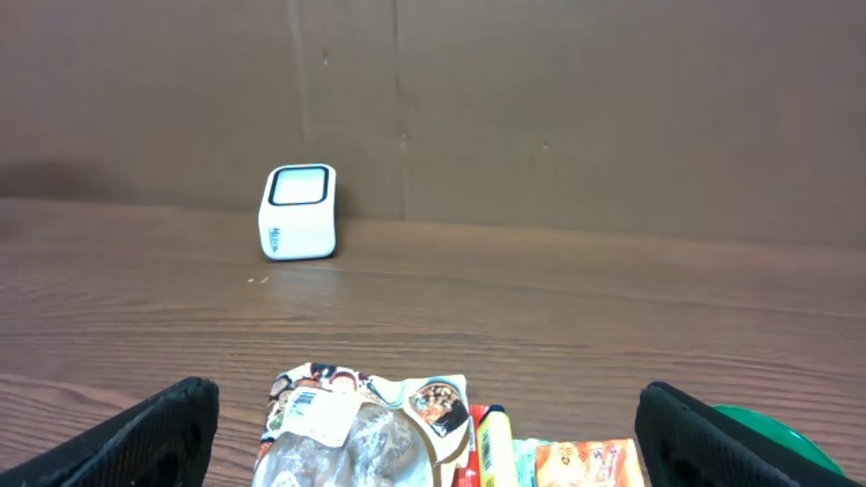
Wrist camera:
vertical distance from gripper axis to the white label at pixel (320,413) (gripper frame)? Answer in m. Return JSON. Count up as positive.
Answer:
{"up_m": -0.147}
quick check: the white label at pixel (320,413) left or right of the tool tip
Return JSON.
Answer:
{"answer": "left"}
